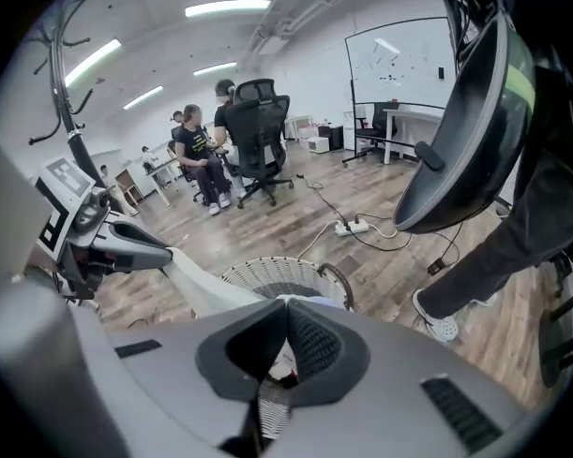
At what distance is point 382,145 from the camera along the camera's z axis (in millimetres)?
1913

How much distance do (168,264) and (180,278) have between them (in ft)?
0.086

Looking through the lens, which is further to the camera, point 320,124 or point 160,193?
point 320,124

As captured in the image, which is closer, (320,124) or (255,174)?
(255,174)

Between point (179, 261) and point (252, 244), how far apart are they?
2.950 feet

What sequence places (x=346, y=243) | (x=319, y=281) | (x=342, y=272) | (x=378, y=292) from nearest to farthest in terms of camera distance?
(x=319, y=281) → (x=378, y=292) → (x=342, y=272) → (x=346, y=243)

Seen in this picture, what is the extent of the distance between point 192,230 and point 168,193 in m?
3.188

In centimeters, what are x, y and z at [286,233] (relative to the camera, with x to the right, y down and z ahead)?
(0.0, 3.5, 106.2)

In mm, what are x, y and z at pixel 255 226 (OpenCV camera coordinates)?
(-270, -25, 1219)

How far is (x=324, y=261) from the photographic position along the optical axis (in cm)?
81.3

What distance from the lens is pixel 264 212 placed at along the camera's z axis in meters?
1.349

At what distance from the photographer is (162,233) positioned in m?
1.581

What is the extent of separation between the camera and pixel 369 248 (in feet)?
2.620

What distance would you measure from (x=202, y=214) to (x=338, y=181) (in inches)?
67.73

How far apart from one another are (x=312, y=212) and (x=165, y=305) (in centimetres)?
137.1

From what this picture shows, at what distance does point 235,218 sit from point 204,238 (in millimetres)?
360

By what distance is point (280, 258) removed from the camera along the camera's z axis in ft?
1.298

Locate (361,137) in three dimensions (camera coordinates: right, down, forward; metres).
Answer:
(1.019, -1.260, 1.604)

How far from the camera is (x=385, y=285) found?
2.012ft

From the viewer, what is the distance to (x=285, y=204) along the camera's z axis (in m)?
1.372

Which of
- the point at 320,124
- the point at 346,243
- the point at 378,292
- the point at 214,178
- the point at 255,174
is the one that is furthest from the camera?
the point at 320,124

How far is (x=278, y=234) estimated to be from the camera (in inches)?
42.38
